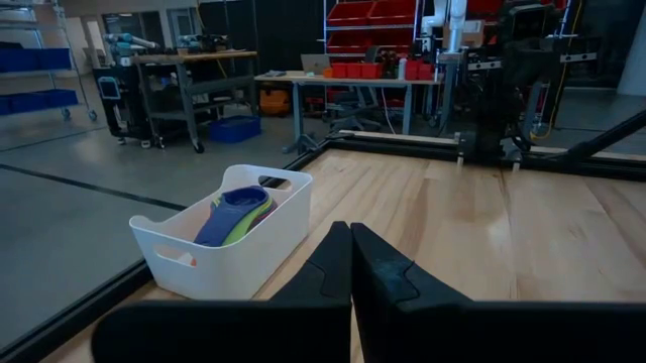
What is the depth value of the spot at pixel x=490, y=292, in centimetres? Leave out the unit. 33.5
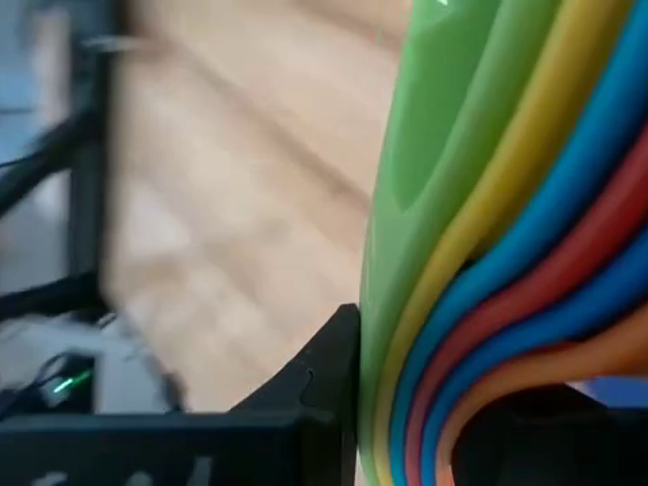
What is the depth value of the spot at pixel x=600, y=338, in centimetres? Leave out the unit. 5.4
